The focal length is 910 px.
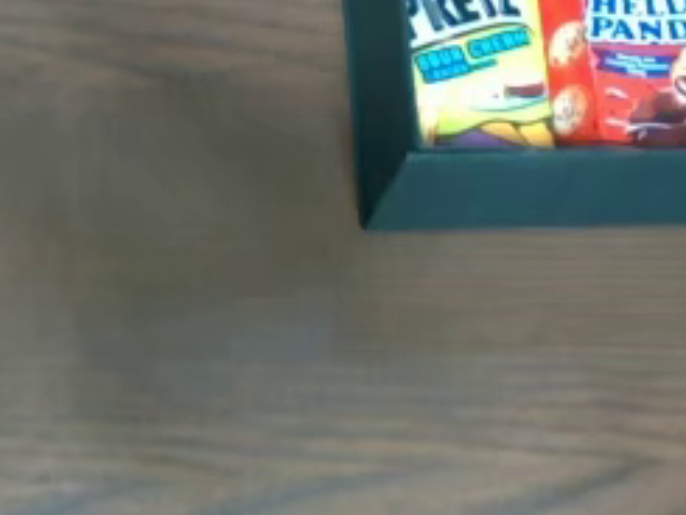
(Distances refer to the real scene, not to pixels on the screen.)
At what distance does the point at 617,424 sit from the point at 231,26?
250 mm

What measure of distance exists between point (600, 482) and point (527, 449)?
3.4 cm

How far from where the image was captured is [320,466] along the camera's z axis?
37.4cm

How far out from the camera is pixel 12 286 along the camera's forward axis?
37.5 centimetres

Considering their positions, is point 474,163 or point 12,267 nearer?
point 474,163

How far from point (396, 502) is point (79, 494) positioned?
0.428 ft

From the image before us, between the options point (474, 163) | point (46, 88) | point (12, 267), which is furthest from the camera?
point (46, 88)

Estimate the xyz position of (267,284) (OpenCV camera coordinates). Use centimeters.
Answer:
(-3.4, 1.2, 39.6)

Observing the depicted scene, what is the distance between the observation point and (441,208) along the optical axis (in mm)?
393

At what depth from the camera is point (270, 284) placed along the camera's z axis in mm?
397

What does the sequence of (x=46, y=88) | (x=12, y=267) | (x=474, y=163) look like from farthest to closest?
1. (x=46, y=88)
2. (x=12, y=267)
3. (x=474, y=163)

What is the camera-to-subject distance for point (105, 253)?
38.8 cm

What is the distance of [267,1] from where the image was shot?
1.452ft

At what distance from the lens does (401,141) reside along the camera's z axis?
1.180 ft

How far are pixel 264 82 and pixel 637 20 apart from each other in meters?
0.162

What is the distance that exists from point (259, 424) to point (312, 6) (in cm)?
20.1

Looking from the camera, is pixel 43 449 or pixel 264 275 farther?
pixel 264 275

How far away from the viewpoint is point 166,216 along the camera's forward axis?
0.398 meters

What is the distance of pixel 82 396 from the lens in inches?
14.39

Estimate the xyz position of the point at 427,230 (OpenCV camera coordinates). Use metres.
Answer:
(0.036, -0.011, 0.417)

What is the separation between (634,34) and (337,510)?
0.779 ft

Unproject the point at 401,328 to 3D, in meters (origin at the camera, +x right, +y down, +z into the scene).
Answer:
(0.024, 0.032, 0.401)

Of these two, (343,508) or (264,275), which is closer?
(343,508)
